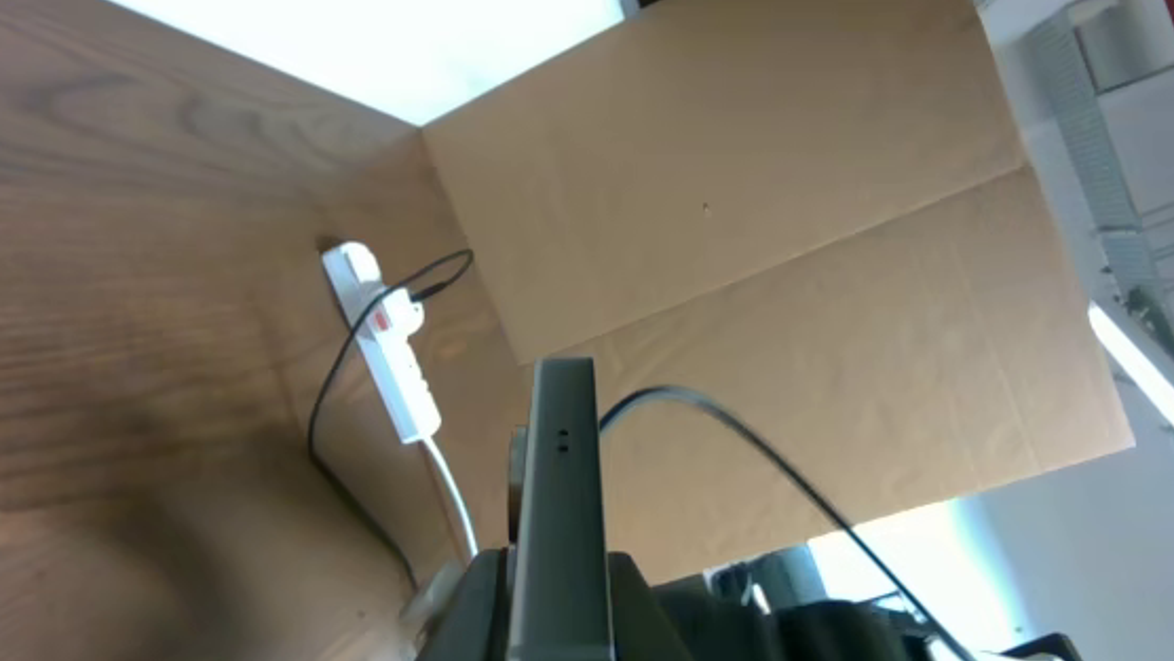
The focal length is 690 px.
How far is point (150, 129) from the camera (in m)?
0.51
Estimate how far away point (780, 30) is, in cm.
94.0
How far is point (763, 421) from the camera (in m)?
1.02
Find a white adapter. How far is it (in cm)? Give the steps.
Location: (391, 324)
Edge pixels: (355, 244), (434, 433)
Span in pixels = sqrt((434 - 355)**2 + (433 - 244)**2) = 205 px
Actual span ~ 20.7 cm
Distance from the camera = focal length * actual span / span in pixels = 690 * 20.7 / 205 = 69.7 cm
